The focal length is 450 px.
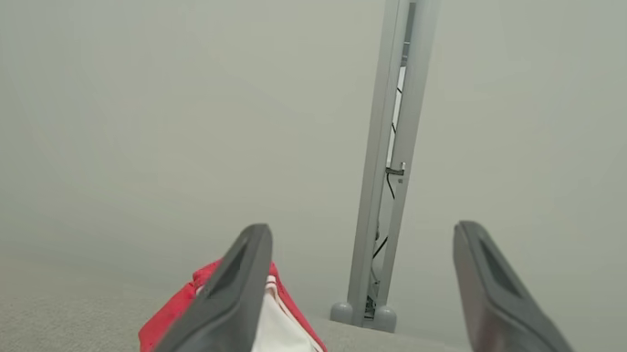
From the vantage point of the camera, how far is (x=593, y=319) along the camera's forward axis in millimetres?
671

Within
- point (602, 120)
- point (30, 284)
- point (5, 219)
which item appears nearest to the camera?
point (30, 284)

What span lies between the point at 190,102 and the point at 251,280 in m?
0.683

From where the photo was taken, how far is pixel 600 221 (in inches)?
25.19

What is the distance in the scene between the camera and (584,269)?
0.659 metres

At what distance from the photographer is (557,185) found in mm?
646

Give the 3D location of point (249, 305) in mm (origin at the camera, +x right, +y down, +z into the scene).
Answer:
(-12, 25, 86)

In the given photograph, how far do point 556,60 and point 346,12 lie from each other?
0.309m

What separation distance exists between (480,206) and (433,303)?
0.610 feet

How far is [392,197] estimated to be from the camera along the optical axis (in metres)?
0.714

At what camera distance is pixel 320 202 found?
72.7 cm

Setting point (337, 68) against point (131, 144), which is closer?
point (337, 68)

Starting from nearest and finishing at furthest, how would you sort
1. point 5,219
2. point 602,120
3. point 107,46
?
point 602,120 → point 107,46 → point 5,219

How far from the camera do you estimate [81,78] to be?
2.486 ft

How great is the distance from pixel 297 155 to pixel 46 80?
42.7cm

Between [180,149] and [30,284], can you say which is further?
[180,149]

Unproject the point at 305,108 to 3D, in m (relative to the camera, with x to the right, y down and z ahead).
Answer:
(-0.013, -0.103, 0.701)

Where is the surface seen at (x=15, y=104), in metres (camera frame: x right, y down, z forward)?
(-0.492, -0.118, 0.788)

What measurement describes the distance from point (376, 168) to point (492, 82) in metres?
0.214

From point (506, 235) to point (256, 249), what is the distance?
667 mm

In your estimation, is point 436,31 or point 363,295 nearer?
point 436,31

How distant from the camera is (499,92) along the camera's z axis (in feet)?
2.109

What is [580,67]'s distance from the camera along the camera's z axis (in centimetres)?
60.9
